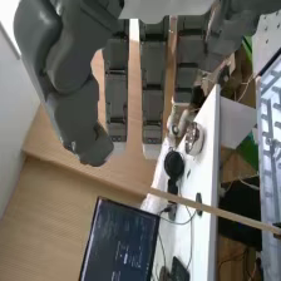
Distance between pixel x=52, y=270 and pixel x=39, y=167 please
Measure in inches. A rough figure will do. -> Straight line: 43 inches.
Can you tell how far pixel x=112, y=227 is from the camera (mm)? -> Pixel x=112, y=227 sits about 847 millimeters away.
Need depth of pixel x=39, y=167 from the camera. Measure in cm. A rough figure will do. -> Roughly 256 centimeters.
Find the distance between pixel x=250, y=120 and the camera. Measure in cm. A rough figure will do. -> Somewhere near 70 centimeters.
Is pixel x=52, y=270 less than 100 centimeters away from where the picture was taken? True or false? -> false
